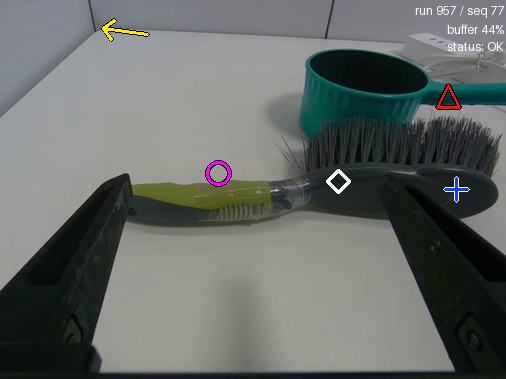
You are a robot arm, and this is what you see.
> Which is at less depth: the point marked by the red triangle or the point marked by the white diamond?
The point marked by the white diamond
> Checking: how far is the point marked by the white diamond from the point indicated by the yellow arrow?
52.9 centimetres
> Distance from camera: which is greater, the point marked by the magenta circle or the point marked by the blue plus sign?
The point marked by the magenta circle
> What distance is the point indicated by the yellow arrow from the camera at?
56.4 centimetres
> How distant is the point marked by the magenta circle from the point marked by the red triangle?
20.2 centimetres
